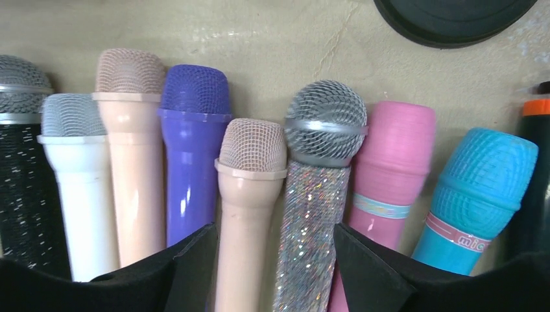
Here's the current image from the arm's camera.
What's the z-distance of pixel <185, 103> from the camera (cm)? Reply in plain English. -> Estimated at 17.4 centimetres.
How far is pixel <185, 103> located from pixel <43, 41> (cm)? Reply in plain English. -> Just about 16.5 centimetres.
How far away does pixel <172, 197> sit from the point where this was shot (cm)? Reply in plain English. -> Estimated at 19.7 centimetres.
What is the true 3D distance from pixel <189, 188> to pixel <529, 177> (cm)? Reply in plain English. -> About 20.5 centimetres apart.
